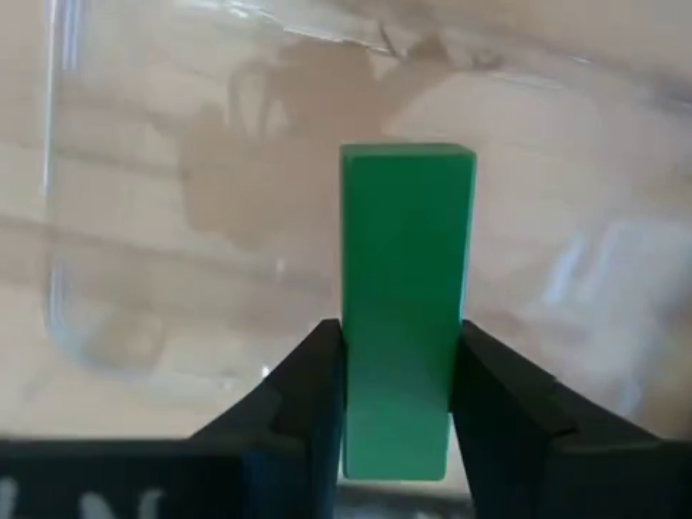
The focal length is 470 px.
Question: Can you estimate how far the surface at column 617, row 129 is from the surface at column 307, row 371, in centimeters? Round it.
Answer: 13cm

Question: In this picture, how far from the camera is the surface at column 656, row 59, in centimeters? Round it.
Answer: 14cm

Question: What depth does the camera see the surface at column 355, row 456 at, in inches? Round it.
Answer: 4in

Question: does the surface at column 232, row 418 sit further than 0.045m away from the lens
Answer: Yes

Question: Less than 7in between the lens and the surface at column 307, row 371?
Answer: Yes

